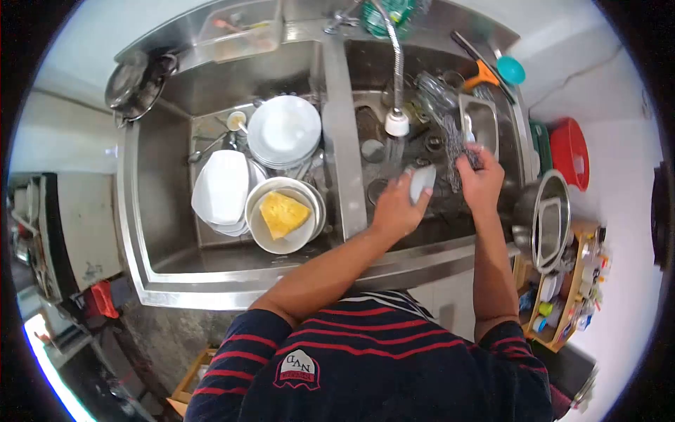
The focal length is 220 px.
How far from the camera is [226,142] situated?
0.64 metres

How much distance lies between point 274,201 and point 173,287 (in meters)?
0.31

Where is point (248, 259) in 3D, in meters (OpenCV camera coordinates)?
(-0.299, 0.146, 0.666)

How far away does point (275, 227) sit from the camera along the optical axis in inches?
19.23

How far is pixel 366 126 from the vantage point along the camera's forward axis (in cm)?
64.5

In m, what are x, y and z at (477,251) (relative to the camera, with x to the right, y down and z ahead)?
(0.258, 0.066, 0.339)

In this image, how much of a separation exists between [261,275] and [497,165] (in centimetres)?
49.3

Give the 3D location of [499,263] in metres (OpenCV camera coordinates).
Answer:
(0.283, 0.084, 0.298)

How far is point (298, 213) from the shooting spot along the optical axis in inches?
19.12

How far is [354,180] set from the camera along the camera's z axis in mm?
411

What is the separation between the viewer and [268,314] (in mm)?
308

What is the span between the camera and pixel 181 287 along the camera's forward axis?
1.182ft

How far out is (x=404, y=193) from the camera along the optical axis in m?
0.40

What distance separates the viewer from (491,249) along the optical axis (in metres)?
0.30
